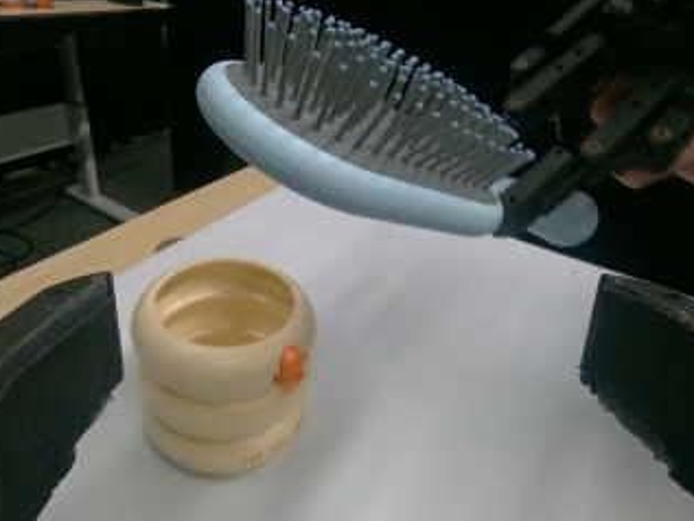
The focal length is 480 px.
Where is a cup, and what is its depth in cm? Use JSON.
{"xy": [222, 318], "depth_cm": 31.5}
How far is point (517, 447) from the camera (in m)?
0.323
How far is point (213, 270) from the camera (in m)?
0.299
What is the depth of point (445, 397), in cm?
35.4
